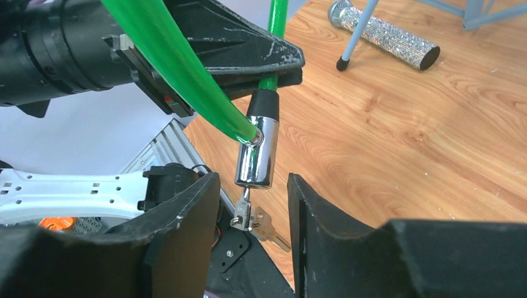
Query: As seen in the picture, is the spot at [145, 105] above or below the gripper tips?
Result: Above.
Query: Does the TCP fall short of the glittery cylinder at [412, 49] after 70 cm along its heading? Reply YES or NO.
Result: NO.
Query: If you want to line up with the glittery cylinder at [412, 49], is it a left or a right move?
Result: Right.
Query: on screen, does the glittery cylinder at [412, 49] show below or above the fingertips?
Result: Above.
